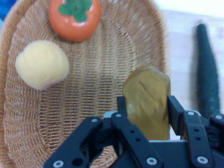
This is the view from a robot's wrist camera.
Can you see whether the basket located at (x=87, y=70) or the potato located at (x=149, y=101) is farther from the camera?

The more distant is the basket.

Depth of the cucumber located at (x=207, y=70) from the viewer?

Depth: 0.350 meters.

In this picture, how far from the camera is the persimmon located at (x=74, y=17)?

That's 0.336 meters.

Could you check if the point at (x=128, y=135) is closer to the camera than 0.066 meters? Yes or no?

no

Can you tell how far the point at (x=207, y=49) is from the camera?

The point at (x=207, y=49) sits about 0.363 meters away.

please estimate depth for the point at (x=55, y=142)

Depth: 0.356 meters.

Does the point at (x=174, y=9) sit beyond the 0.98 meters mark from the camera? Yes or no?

no

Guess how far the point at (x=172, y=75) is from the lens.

That's 0.377 meters.

